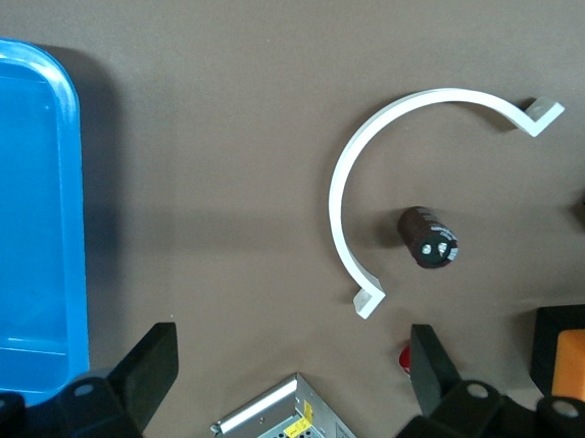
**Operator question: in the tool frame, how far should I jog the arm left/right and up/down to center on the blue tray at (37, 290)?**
8.3 inches to the left, 0.9 inches down

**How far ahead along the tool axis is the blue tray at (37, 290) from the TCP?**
about 5.6 inches

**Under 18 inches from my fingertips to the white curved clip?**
yes

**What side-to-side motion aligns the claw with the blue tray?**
8.3 inches to the left

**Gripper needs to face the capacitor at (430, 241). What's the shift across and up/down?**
3.2 inches to the right, 1.0 inches up

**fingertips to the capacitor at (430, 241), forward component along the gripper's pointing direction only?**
about 3.6 inches

